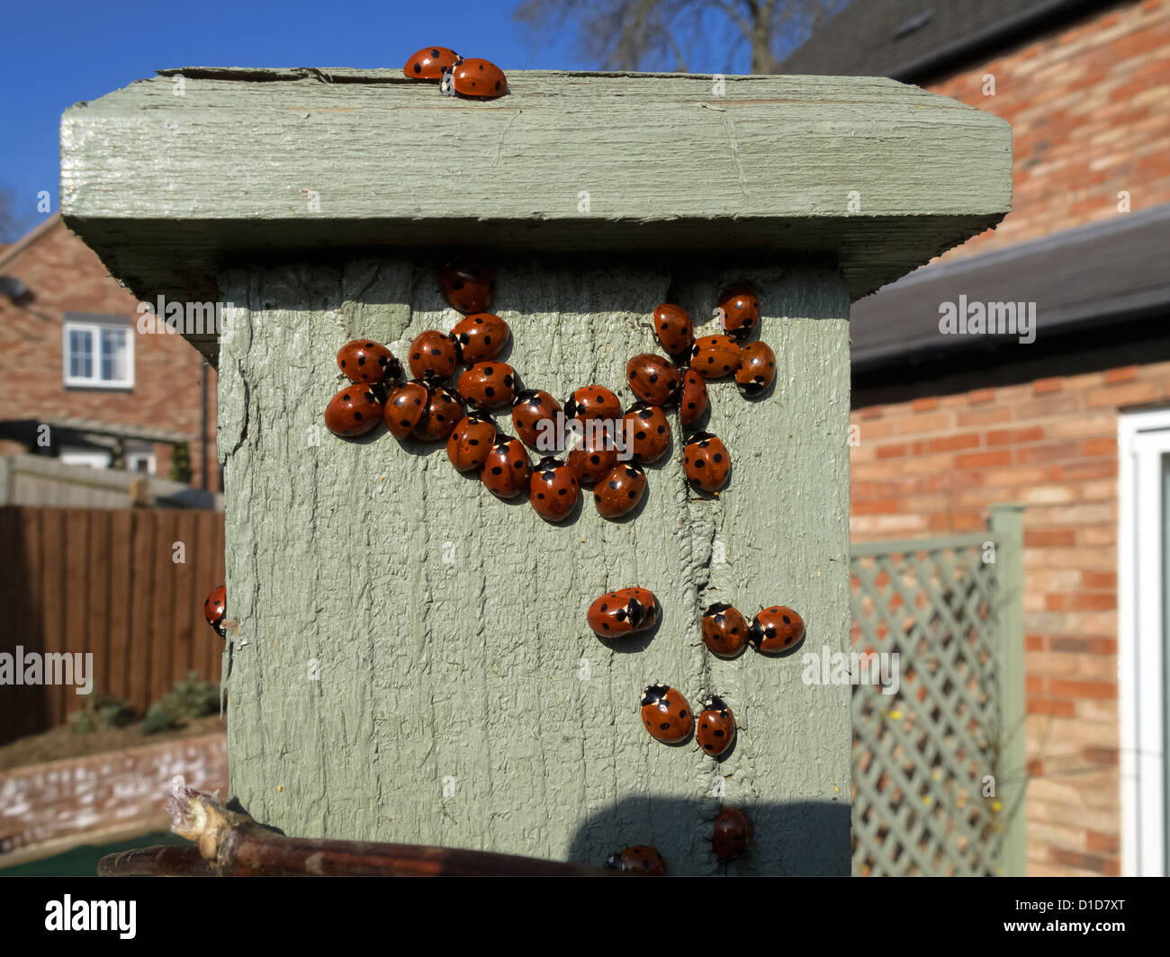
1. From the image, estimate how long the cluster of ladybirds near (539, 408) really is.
2.0in
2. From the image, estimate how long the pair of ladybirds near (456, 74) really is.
0.5in
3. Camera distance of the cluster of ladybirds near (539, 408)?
5.4in
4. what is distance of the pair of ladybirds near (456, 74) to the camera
5.3in
